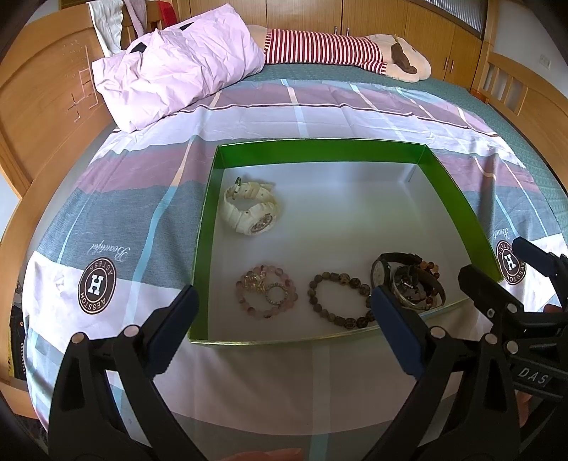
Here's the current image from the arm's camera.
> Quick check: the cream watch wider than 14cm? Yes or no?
no
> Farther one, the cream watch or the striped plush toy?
the striped plush toy
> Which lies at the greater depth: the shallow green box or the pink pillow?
the pink pillow
